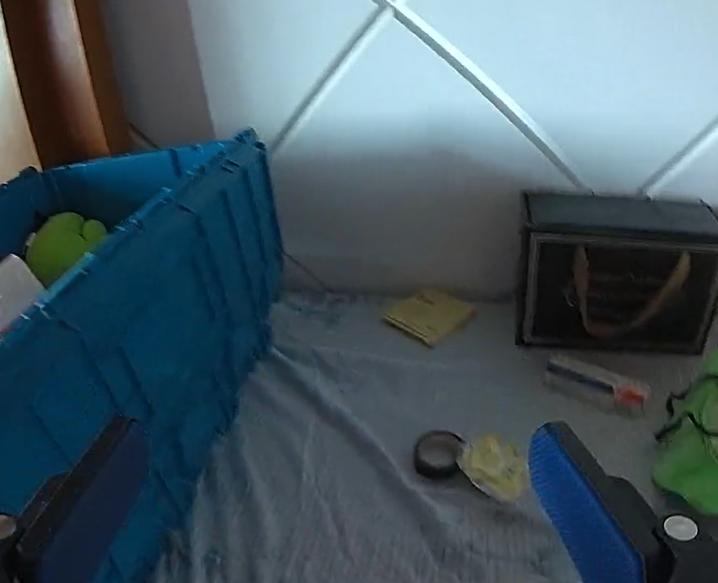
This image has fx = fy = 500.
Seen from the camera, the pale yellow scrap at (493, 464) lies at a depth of 47.7cm.
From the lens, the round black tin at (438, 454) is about 49.9cm away.
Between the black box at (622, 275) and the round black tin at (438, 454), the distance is 30.5cm.
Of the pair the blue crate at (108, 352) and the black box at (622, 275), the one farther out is the black box.
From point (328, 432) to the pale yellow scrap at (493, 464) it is 19.4cm.
